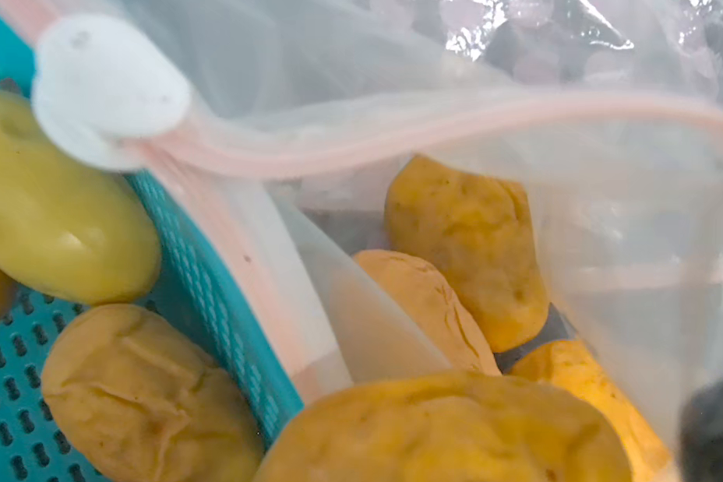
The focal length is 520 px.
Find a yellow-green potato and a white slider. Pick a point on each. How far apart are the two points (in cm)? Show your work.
Yellow-green potato: at (52, 218), depth ~ 19.0 cm
White slider: at (110, 91), depth ~ 9.8 cm
Offset across the image ~ 7.7 cm
Depth offset = 19.0 - 9.8 = 9.2 cm
Distance = sqrt(offset across the image**2 + depth offset**2) = sqrt(7.7**2 + 9.2**2) = 12.0 cm
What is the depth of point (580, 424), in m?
0.083
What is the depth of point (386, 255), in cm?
21.0
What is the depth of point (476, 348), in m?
0.191
